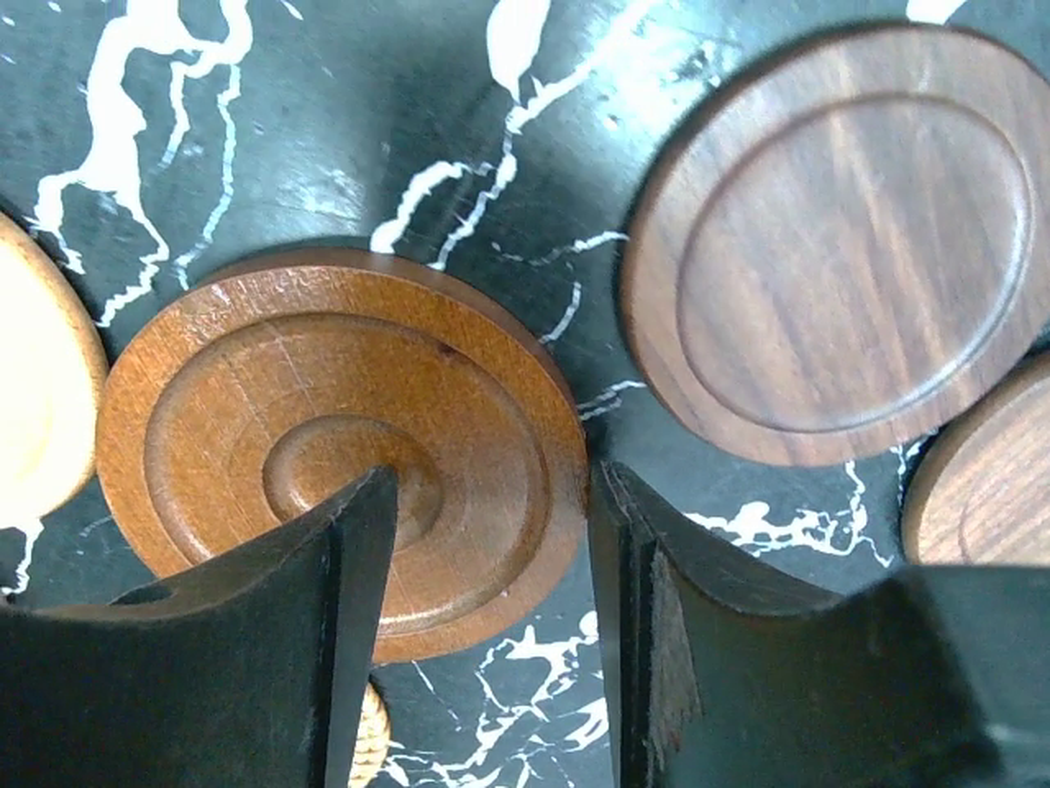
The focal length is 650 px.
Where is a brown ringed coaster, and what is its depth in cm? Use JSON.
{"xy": [837, 271], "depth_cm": 12.7}
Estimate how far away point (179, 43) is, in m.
0.110
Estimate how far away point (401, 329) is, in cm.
13.0
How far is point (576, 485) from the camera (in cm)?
14.6
